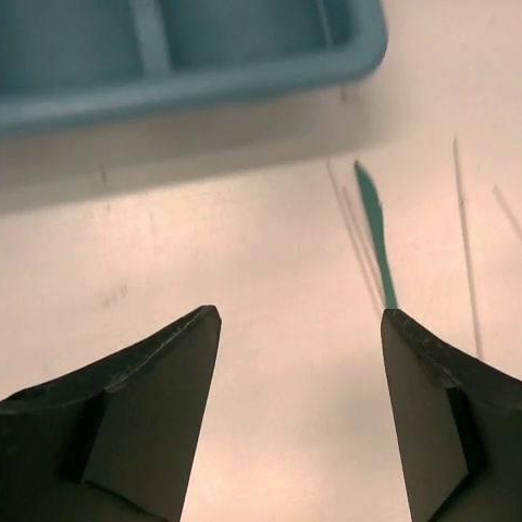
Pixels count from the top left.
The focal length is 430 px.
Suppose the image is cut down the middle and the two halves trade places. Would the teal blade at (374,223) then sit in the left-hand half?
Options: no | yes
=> yes
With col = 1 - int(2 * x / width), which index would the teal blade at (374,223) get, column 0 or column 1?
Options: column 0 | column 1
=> column 0
